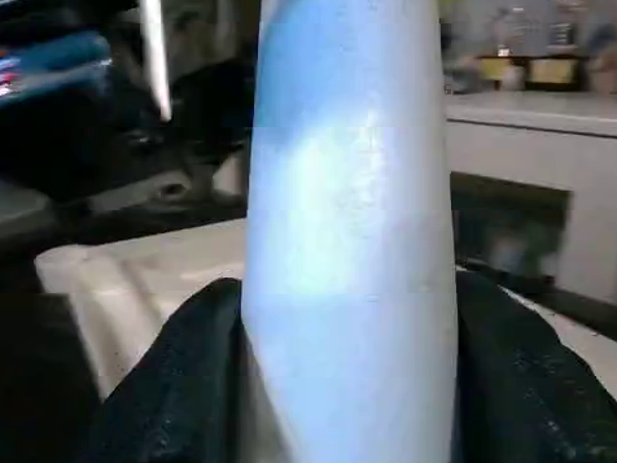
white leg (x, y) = [346, 237]
